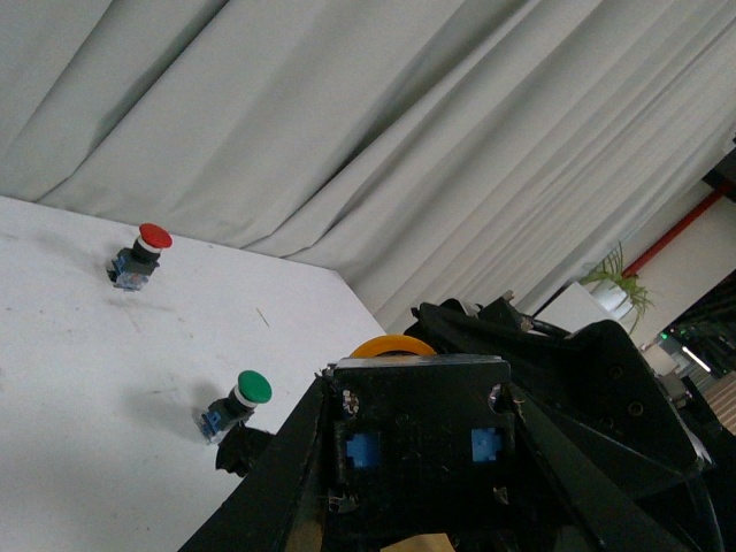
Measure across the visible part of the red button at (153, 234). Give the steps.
Real size ~ 3.6 cm
Edges: (143, 224), (167, 248)
Size in pixels = sqrt((167 - 143)**2 + (248 - 224)**2) = 34 px
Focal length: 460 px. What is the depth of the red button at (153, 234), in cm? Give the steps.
Distance = focal length * real size / size in pixels = 460 * 3.6 / 34 = 48.7 cm
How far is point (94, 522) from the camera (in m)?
0.328
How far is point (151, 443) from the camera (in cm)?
40.8
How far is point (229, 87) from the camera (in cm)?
52.8
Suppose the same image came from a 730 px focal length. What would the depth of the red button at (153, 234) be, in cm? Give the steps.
Distance = focal length * real size / size in pixels = 730 * 3.6 / 34 = 77.3 cm
